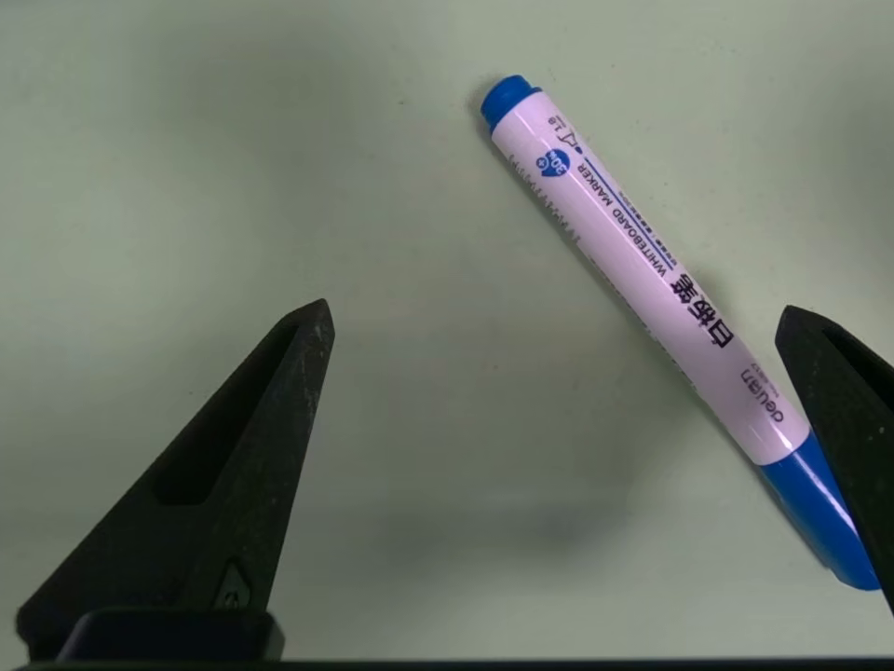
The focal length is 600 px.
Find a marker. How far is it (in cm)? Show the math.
Position in the image: (647, 270)
Opposite edges: (667, 352), (718, 312)
Size in the image = √((718 − 667)² + (352 − 312)²) = 65 px
True size ≈ 1.5 cm
Distance from the camera = focal length × true size / size in the image = 600 × 1.5 / 65 = 13.8 cm
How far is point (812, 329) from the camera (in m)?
0.109
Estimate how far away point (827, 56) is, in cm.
15.1
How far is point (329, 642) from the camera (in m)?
0.153
